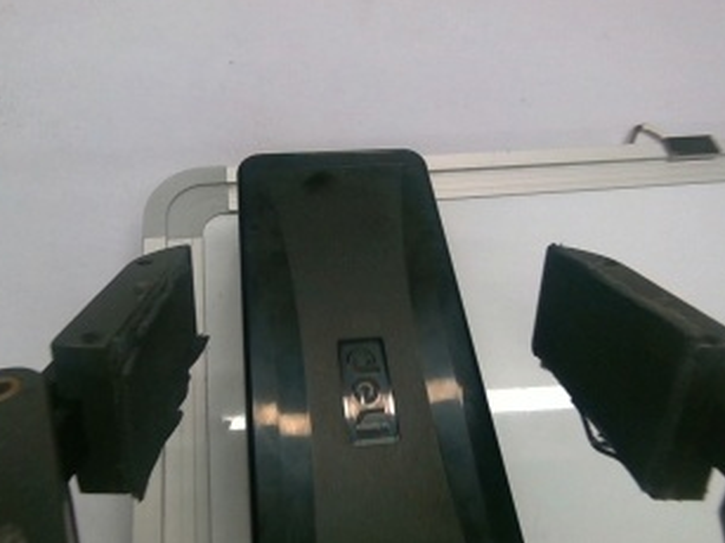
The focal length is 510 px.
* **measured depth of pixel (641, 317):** 0.076 m
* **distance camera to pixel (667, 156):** 0.184 m
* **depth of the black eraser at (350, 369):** 0.106 m
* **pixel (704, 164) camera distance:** 0.187 m
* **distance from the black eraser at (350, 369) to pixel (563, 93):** 0.166 m
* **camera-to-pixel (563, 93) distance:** 0.216 m
